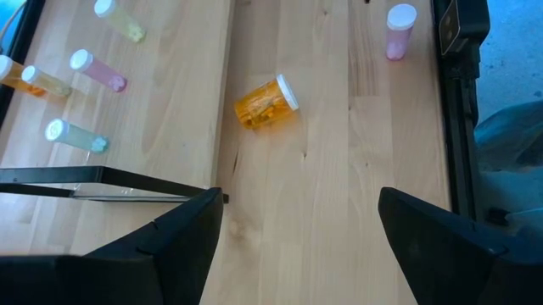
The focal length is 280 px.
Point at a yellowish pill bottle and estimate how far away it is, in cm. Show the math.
Location: (268, 104)
Endpoints: (240, 121), (291, 90)
Size in pixels = √((291 - 240)² + (121 - 90)²) = 60 px
True size ≈ 7.0 cm
Distance from the camera = focal length · true size / size in pixels = 280 · 7.0 / 60 = 32.7 cm
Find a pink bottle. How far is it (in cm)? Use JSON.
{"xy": [86, 63], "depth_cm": 32.2}
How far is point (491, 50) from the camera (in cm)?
106.2
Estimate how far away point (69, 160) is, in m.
0.431
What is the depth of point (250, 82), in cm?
37.2
